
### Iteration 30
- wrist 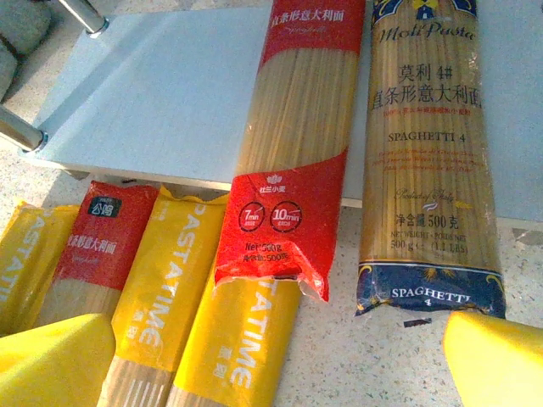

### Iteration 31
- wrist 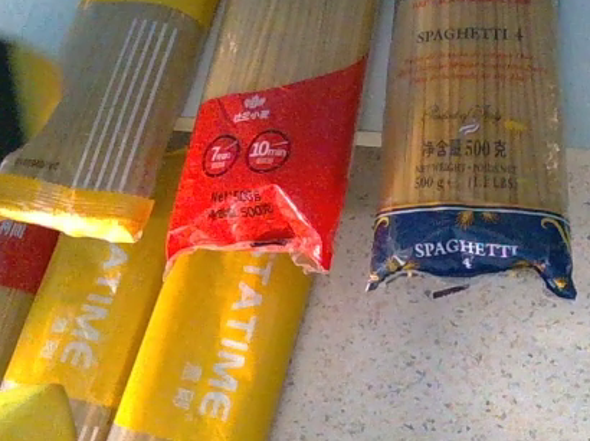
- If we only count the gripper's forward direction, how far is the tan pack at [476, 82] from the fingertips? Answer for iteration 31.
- 16.9 centimetres
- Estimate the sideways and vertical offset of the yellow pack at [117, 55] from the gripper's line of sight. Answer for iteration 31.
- left: 12.1 centimetres, then up: 1.1 centimetres
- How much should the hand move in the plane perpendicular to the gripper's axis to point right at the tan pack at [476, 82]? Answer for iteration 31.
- right: 5.5 centimetres, then up: 1.2 centimetres
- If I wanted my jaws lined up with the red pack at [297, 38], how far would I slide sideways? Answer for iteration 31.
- left: 2.4 centimetres
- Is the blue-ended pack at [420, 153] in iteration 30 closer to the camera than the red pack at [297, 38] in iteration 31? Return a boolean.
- true
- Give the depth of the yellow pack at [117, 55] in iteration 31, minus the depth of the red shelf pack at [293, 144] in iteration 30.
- 6.2 centimetres
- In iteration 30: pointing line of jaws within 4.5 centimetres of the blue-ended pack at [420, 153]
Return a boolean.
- false
